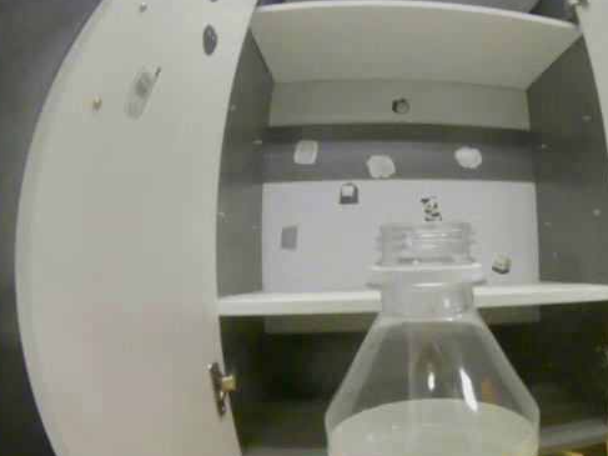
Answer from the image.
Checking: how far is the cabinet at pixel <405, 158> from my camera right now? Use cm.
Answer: 65.3cm
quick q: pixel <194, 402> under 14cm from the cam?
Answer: No
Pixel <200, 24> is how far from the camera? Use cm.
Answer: 31.6cm
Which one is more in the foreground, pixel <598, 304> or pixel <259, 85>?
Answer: Pixel <598, 304>
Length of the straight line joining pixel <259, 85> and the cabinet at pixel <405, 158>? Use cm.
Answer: 28.4cm
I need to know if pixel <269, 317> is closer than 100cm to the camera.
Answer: Yes
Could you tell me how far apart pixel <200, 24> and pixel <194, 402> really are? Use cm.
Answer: 37.1cm
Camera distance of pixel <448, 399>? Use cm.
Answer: 8.4cm
